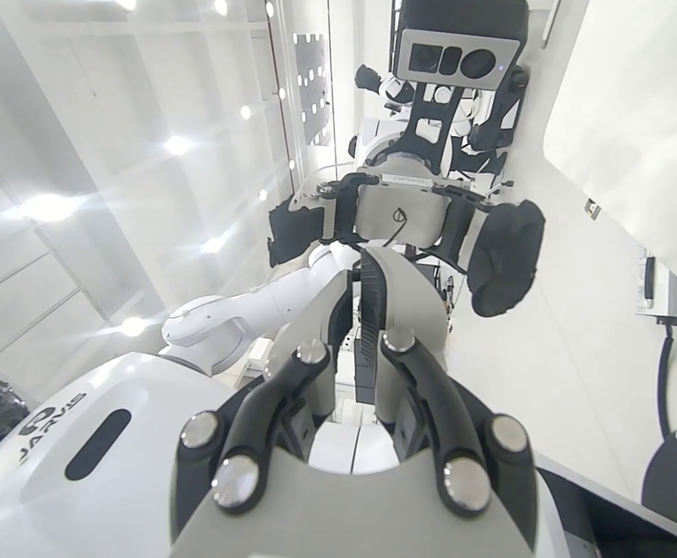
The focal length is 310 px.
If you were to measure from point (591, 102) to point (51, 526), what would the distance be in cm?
73.2

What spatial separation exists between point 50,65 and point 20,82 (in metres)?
0.348

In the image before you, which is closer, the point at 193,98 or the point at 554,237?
the point at 554,237

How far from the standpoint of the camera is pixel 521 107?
7.440 feet

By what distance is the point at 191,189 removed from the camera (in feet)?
17.042

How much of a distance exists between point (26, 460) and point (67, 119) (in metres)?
4.856

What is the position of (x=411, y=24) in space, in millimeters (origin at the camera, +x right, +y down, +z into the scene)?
(38, -131, 148)

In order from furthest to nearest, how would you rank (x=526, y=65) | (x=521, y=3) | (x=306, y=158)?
(x=306, y=158), (x=526, y=65), (x=521, y=3)

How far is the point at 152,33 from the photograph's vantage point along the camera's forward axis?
13.823ft

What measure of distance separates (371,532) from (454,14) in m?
0.209

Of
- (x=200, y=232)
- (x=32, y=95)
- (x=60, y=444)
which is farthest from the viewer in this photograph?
(x=200, y=232)

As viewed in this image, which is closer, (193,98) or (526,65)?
(526,65)

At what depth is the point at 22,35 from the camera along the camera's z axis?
127.09 inches

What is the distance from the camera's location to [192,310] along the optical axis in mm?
554

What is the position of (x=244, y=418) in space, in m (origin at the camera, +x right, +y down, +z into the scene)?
(-0.021, 0.032, 0.073)

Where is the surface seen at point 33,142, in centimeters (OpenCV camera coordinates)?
(-338.9, -154.3, 356.6)

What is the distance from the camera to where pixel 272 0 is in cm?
568.8

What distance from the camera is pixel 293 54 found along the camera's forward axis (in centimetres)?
618.2

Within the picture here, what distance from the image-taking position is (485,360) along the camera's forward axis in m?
2.583

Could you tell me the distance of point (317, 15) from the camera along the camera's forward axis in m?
5.680

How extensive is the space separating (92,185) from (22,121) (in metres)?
0.871

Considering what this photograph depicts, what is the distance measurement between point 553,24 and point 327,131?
560.6cm
